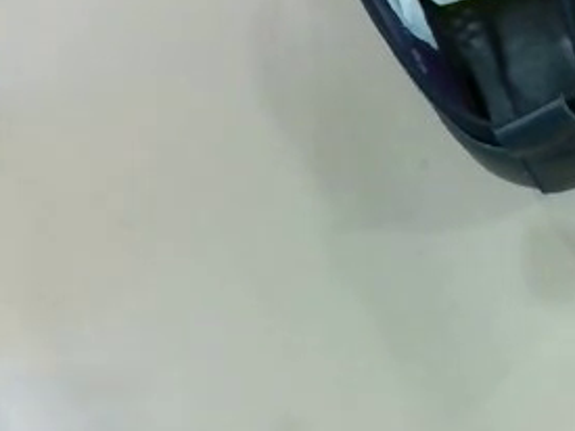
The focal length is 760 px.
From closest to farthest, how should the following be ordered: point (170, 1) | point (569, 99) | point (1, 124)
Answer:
point (569, 99) → point (170, 1) → point (1, 124)

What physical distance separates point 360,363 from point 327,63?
144mm

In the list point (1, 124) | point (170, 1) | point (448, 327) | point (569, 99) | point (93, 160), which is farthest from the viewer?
point (1, 124)

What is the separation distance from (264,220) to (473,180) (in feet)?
0.356

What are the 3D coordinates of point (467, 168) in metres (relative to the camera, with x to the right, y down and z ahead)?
(0.078, -0.021, 0.326)

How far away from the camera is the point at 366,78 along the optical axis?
1.136ft

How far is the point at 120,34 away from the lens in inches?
16.44

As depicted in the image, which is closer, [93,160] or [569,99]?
[569,99]

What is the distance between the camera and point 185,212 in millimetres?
402

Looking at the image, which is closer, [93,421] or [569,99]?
[569,99]

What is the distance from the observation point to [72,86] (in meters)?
0.438

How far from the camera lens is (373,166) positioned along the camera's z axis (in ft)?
1.141

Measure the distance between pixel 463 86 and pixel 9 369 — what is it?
36.9cm

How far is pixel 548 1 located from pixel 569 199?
8.6cm

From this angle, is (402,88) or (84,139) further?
(84,139)

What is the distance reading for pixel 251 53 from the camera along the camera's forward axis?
14.79 inches

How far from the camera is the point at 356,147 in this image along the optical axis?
351 millimetres

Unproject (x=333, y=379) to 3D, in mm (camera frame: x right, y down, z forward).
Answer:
(22, 80, 366)

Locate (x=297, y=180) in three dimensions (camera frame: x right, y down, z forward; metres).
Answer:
(0.005, -0.017, 0.368)

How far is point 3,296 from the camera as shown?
483 mm

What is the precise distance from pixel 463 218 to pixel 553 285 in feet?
0.163

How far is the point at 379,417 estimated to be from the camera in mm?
355

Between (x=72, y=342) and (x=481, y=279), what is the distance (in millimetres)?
259
